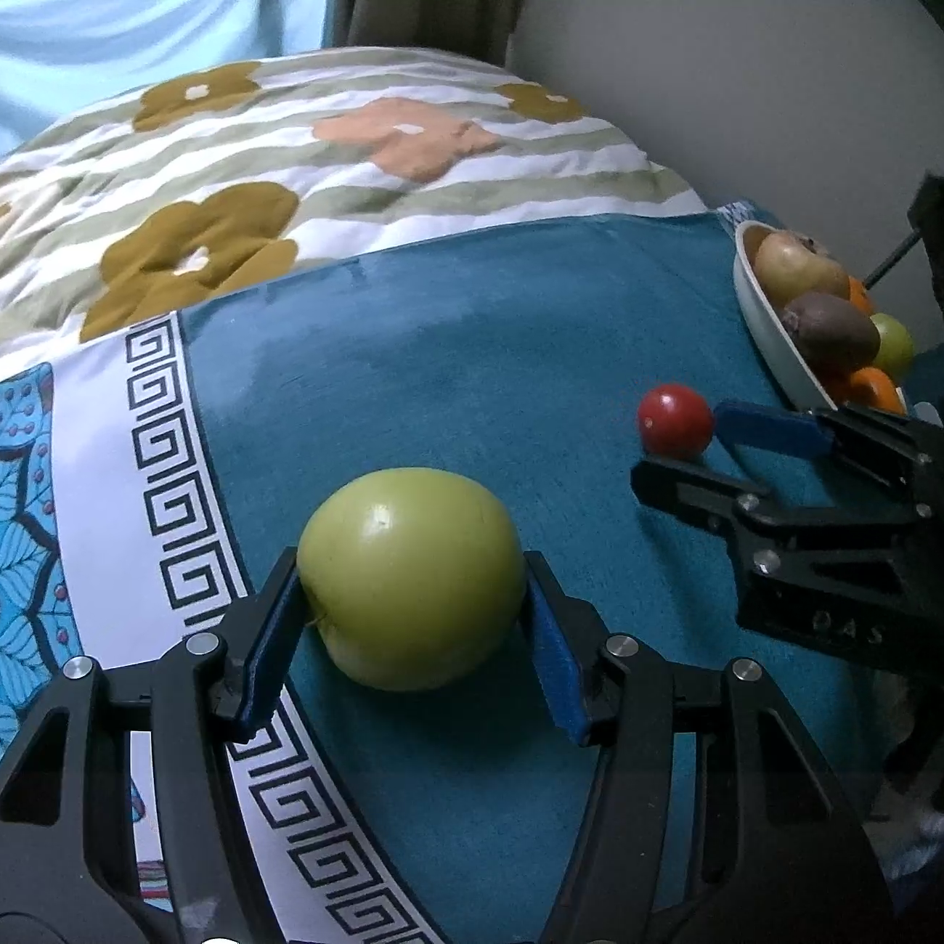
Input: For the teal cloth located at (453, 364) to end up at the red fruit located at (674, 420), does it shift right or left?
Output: right
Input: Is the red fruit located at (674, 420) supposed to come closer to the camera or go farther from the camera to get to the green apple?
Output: closer
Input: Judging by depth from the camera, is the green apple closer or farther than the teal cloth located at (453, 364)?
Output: closer
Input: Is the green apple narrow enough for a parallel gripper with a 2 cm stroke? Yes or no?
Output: no
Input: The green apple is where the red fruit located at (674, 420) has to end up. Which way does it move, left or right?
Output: left
